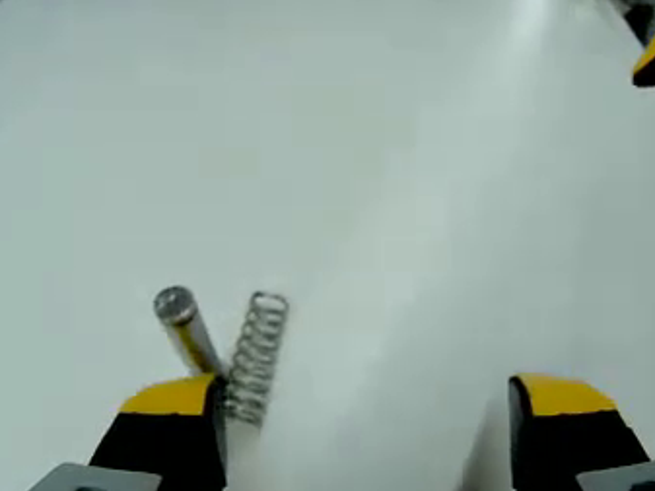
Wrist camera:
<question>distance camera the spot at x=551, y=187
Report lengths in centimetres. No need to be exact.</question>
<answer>23</answer>
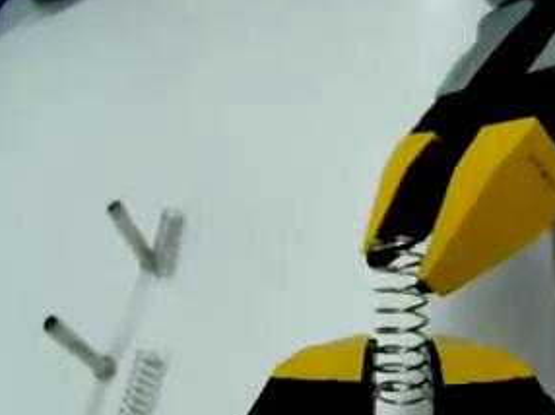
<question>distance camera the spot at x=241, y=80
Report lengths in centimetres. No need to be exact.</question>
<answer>43</answer>
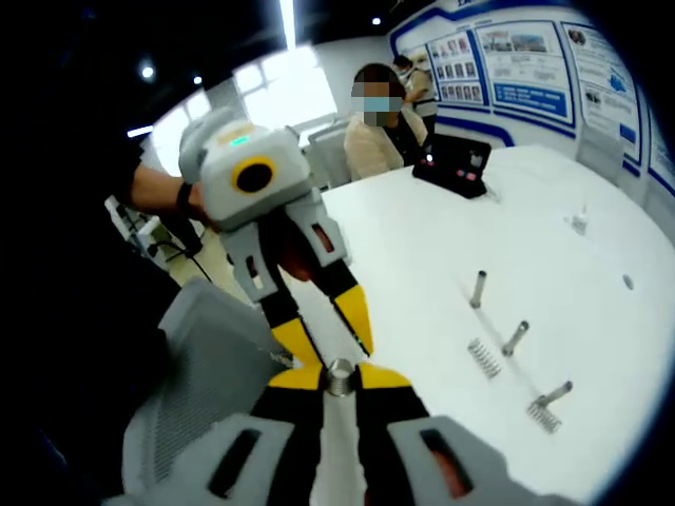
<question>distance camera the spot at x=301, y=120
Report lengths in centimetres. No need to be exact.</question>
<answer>355</answer>
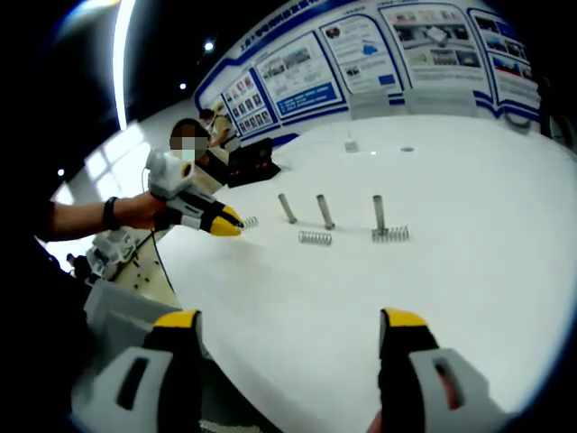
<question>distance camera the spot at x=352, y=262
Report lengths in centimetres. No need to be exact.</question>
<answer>23</answer>
